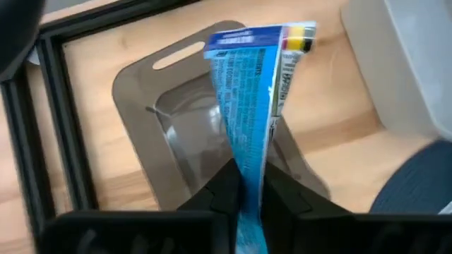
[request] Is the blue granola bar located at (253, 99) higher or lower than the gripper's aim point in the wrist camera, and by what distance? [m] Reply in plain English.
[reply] For the arm to point straight at the blue granola bar located at (253, 99), its up/down shift in the gripper's own frame is 0.038 meters up.
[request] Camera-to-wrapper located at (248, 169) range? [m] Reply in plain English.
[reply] In camera coordinates, the wrapper located at (248, 169) has a depth of 0.084 meters.
